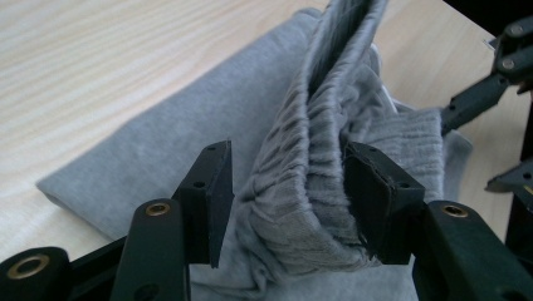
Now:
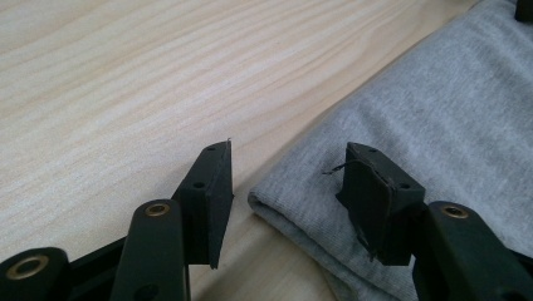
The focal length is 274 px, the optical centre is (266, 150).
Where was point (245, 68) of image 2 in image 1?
[75, 89]
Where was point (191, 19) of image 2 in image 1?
[24, 50]
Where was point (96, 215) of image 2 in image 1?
out of view
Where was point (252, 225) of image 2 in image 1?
[61, 216]
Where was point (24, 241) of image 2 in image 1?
out of view
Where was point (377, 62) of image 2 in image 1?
[207, 72]
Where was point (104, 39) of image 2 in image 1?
out of view
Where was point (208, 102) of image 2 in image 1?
[32, 121]
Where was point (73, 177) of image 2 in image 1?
out of view
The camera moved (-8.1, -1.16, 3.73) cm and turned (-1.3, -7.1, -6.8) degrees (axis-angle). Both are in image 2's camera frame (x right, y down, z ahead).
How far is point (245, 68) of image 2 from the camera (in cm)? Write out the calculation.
In image 1: (75, 89)
Lens distortion: small
With the camera's turn undone = (75, 89) rotated by (1.3, 7.1, 6.8) degrees = (129, 68)
Parallax in x = 129 - 245 = -116 px
Pixels from centre = 129 - 266 = -137 px
Depth = (focal length · move right - pixels from centre · move ahead) / parallax = (274 · (-8.1) - (-137) · 3.73) / (-116) = (-2219.4 - (-511.01)) / (-116) = -1708.39 / (-116) = 14.7 cm
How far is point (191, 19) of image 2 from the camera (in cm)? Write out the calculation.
In image 1: (24, 50)
Lens distortion: small
With the camera's turn undone = (24, 50) rotated by (1.3, 7.1, 6.8) degrees = (89, 28)
Parallax in x = 89 - 191 = -102 px
Pixels from centre = 89 - 266 = -177 px
Depth = (focal length · move right - pixels from centre · move ahead) / parallax = (274 · (-8.1) - (-177) · 3.73) / (-102) = (-2219.4 - (-660.21)) / (-102) = -1559.19 / (-102) = 15.3 cm
